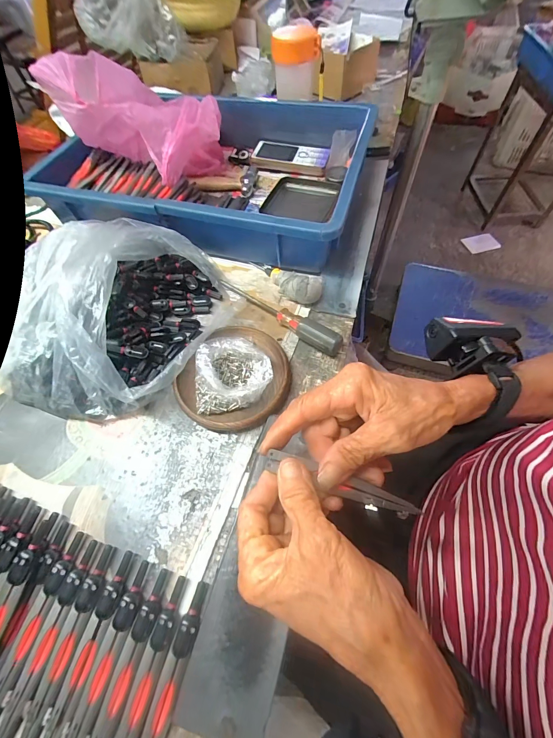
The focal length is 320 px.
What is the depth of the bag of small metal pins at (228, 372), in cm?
31.6
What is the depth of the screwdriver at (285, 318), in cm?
36.2
